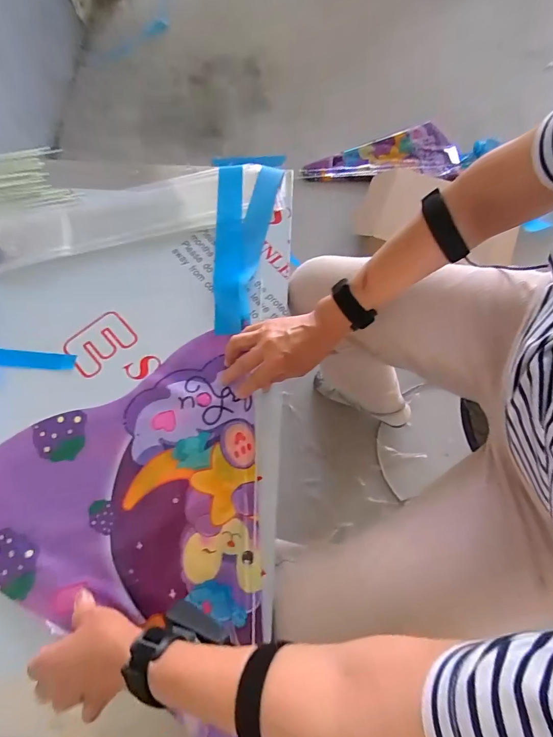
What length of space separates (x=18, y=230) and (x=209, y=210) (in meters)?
0.295

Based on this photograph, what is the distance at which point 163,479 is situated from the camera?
490 mm

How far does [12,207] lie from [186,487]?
527 millimetres

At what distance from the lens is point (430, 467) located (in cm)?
90.5

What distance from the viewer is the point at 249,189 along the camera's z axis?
62.4 centimetres

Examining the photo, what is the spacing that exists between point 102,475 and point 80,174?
0.486 m

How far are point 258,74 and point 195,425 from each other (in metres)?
1.368

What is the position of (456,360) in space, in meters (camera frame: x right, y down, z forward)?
(0.237, -0.010, 0.505)

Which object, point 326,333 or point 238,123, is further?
point 238,123

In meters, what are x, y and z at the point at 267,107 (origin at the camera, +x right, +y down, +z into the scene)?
(-0.034, -0.975, 1.442)

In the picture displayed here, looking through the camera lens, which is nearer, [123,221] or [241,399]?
[241,399]

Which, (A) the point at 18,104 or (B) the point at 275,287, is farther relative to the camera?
(A) the point at 18,104

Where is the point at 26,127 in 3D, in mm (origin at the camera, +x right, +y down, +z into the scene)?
(-727, -702, 1121)

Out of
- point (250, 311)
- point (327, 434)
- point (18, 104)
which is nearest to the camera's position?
point (250, 311)

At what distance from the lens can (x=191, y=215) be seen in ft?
1.981

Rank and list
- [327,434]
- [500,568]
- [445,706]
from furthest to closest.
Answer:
1. [327,434]
2. [500,568]
3. [445,706]

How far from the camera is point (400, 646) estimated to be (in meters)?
0.252

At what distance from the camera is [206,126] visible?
4.174 feet

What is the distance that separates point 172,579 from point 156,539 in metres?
0.049

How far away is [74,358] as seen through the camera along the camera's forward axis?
0.543m

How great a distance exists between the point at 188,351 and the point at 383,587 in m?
0.387

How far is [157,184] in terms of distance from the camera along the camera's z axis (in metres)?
0.624

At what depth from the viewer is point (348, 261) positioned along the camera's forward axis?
1.906ft
